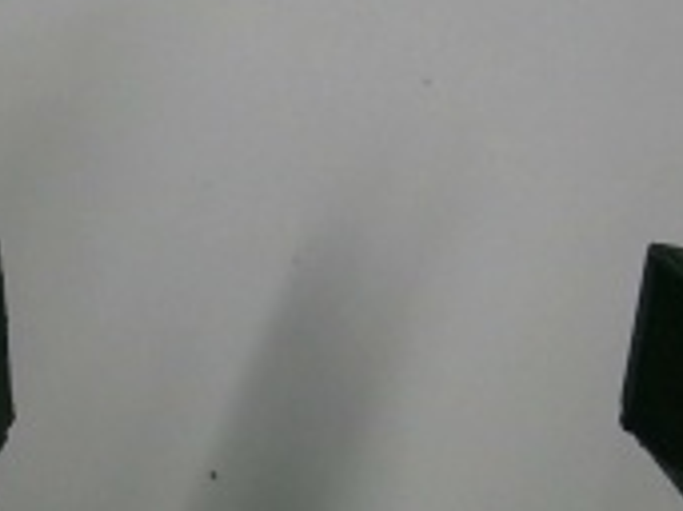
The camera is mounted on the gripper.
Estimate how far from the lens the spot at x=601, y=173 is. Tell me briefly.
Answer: The depth is 19.7cm.
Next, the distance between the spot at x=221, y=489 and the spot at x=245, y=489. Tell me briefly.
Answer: Estimated: 0.5cm.
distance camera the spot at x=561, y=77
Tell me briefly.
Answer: Maybe 20.2cm.
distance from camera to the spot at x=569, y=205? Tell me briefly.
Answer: Depth: 19.3cm.
